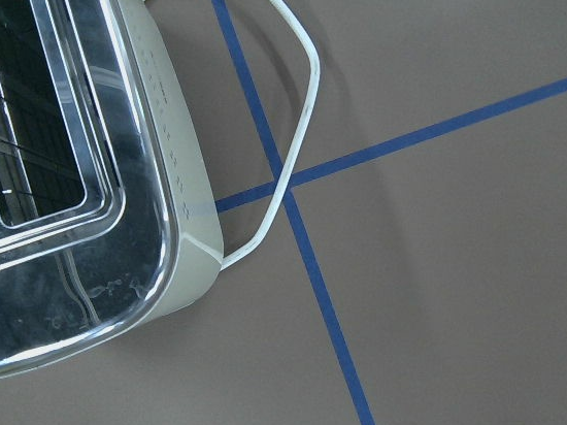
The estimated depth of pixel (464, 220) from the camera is fifteen inches.
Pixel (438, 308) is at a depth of fourteen inches.
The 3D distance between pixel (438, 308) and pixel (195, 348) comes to seven inches.
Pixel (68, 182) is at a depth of eleven inches.
